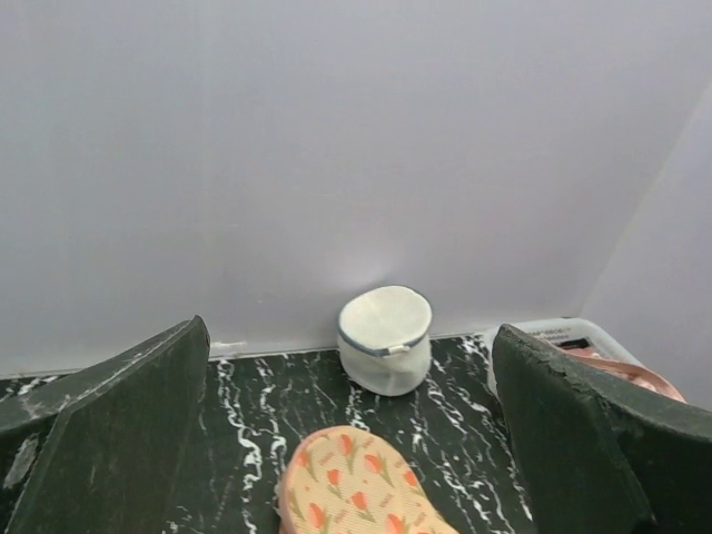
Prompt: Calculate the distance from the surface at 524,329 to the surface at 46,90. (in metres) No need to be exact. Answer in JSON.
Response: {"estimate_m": 0.85}

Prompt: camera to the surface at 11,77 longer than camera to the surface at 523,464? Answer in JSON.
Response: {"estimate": true}

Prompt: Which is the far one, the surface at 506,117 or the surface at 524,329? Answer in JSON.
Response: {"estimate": "surface at 524,329"}

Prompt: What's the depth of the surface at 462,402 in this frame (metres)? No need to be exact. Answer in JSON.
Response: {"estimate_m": 0.82}

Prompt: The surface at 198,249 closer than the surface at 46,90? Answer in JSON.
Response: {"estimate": false}

